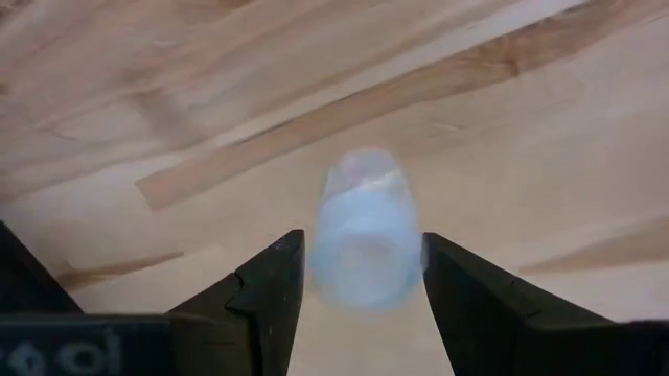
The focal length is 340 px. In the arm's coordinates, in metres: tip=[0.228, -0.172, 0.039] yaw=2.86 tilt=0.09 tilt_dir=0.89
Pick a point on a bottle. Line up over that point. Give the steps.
Bottle: at (366, 264)
Spot straight below the gripper: (368, 249)
Offset right in the image ≈ -0.002 m
Offset up in the image ≈ 0.004 m
Image right, in the arm's axes = (cos(yaw), sin(yaw)) = (cos(2.86), sin(2.86)) = (-0.961, 0.278)
Image up, in the arm's axes = (-sin(yaw), cos(yaw)) = (-0.278, -0.961)
Move = offset right × image right + offset up × image up = -0.002 × (-0.961, 0.278) + 0.004 × (-0.278, -0.961) = (0.001, -0.004) m
New position = tip + move = (0.228, -0.172) + (0.001, -0.004) = (0.229, -0.176) m
Distance to move = √(0.001² + (-0.004)²) = 0.004 m
Lined up already (within 0.02 m)? 0.004 < 0.02, so yes
